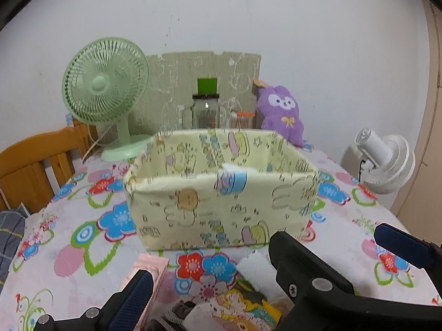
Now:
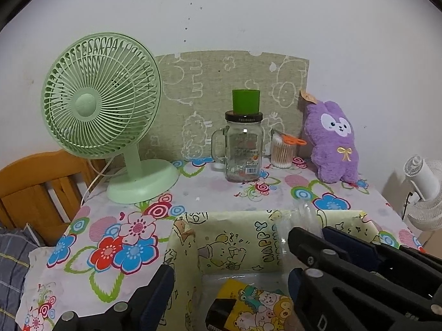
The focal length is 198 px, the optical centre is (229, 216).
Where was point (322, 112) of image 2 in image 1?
[269, 93]
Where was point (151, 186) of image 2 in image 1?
[137, 149]
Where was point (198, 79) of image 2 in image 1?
[174, 73]
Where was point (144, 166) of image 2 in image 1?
[132, 138]
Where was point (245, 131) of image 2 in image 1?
[206, 106]
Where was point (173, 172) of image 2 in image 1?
hidden
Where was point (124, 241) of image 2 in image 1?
[115, 178]
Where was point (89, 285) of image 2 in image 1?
[86, 203]
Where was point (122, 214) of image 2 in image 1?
[114, 165]
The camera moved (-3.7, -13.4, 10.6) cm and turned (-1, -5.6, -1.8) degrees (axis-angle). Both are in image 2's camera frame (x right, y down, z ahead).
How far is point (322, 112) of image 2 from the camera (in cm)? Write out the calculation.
Match in image 1: (269, 93)
Lens distortion: too large to triangulate
Depth ≈ 39.1 cm
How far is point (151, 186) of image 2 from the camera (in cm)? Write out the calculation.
Match in image 1: (137, 149)
Lens distortion: too large to triangulate
Depth ≈ 37.3 cm
